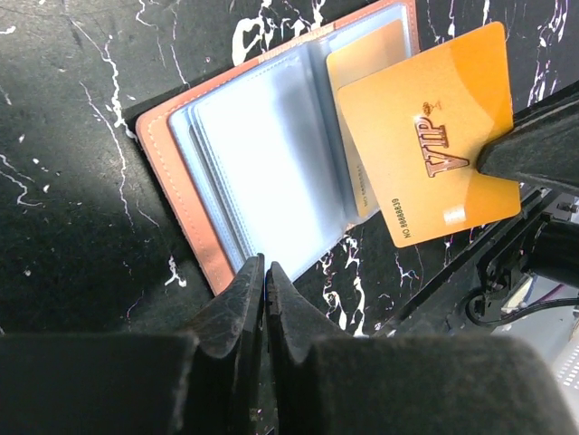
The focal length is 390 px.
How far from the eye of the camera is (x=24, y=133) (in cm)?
11.5

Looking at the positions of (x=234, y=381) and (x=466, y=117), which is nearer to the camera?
(x=234, y=381)

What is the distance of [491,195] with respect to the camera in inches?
6.40

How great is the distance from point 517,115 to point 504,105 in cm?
1.1

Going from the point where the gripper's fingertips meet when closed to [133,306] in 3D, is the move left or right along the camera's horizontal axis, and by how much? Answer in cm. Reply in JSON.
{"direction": "left", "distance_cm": 5.2}

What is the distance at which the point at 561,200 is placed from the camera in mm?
440

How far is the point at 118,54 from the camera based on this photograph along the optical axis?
12.6 centimetres

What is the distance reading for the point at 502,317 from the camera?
412 millimetres

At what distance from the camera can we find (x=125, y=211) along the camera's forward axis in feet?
0.465

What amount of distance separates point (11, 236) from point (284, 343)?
0.101 meters

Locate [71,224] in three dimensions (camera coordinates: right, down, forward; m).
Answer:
(-0.075, 0.002, 0.130)

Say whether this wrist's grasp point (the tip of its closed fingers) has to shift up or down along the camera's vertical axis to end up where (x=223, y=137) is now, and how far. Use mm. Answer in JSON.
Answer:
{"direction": "up", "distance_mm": 49}

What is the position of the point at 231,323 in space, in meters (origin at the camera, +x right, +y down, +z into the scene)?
(-0.013, 0.024, 0.087)

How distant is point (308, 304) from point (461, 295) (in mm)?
307

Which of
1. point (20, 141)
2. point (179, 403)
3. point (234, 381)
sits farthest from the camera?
point (20, 141)

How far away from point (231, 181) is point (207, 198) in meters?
0.011

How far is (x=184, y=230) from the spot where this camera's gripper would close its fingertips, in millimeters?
35

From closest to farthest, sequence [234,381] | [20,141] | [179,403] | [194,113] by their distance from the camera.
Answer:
[179,403] → [234,381] → [20,141] → [194,113]

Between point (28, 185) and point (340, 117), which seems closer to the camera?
point (28, 185)

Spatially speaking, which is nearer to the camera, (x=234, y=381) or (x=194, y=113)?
(x=234, y=381)

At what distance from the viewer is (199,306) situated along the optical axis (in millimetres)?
175

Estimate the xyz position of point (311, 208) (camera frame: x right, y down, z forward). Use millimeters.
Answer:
(10, -4, 190)

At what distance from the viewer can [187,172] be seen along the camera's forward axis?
0.147 metres

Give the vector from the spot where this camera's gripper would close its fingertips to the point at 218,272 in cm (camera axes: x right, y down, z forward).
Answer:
(-2.1, 0.5, 2.0)

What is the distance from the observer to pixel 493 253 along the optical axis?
14.53 inches

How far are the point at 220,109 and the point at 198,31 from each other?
1.17 inches

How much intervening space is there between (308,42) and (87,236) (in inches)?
4.59
